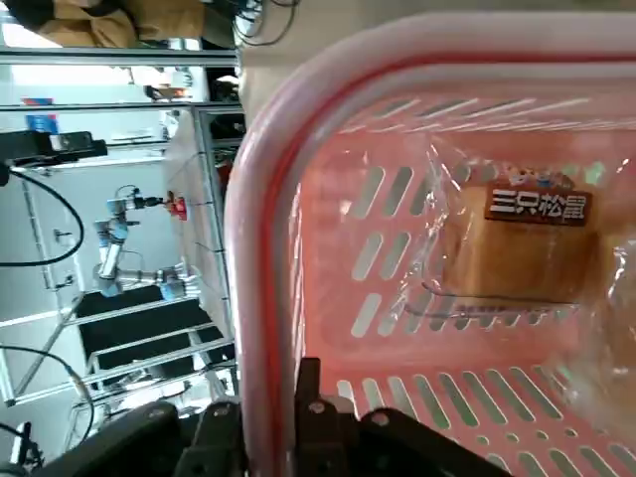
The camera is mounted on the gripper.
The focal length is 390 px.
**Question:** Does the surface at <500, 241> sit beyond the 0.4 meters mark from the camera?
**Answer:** no

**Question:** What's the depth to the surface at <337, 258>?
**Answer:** About 23.6 centimeters from the camera.

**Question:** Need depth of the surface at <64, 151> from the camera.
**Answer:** Around 50.1 centimeters.

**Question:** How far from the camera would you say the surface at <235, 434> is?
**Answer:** Maybe 9.9 centimeters.

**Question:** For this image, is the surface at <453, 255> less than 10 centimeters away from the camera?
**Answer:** no

